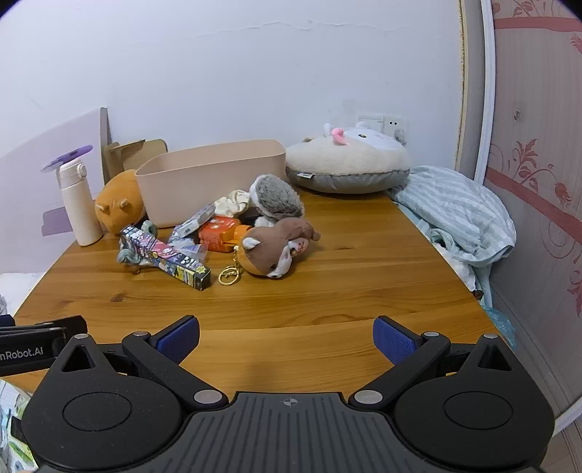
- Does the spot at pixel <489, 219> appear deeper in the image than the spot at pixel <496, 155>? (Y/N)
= N
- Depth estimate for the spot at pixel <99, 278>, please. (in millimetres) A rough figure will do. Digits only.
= 367
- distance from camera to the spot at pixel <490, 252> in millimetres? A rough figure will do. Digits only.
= 425
